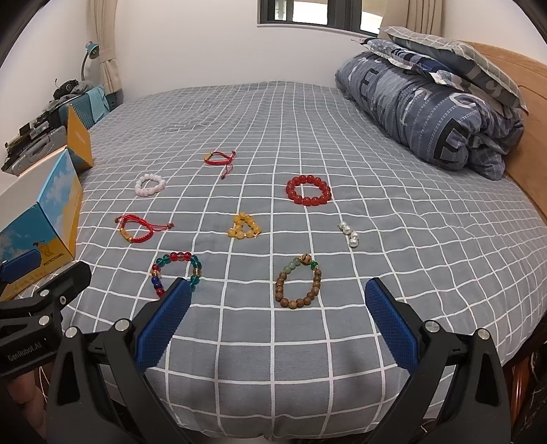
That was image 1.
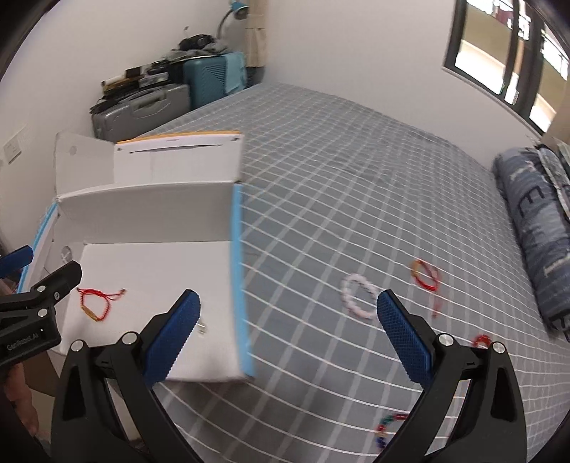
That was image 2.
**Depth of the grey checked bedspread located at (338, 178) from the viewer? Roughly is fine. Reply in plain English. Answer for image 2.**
The range from the camera to the grey checked bedspread located at (338, 178) is 56 cm.

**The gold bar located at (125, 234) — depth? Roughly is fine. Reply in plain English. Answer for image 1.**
Seen from the camera, the gold bar located at (125, 234) lies at a depth of 26 cm.

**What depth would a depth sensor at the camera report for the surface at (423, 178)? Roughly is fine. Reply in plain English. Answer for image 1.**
The distance from the camera to the surface at (423, 178) is 38 cm.

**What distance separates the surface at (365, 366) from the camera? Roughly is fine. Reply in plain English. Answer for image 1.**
Along the camera's viewing axis, the surface at (365, 366) is 14 cm out.

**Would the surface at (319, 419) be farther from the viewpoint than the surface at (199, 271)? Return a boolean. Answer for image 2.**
false

